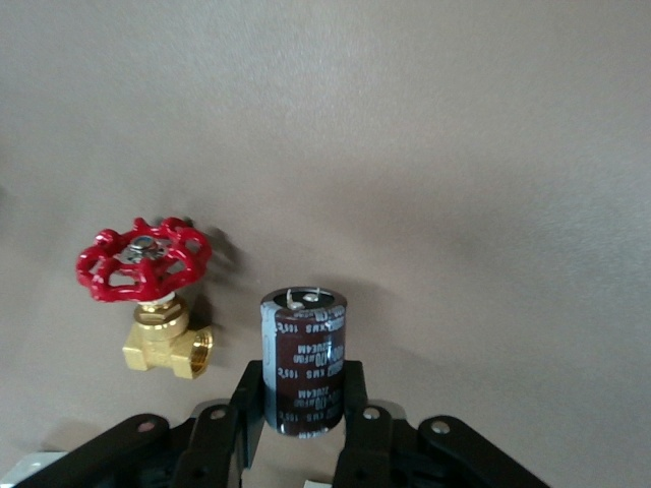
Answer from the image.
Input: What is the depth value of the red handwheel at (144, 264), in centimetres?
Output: 14.7 cm.
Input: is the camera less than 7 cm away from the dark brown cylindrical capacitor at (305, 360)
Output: No.
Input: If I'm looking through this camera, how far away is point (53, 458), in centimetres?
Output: 24.0 cm.
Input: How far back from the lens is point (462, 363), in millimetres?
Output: 182 mm.
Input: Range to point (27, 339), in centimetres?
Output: 22.3 cm.
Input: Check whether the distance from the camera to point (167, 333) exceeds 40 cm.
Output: No.
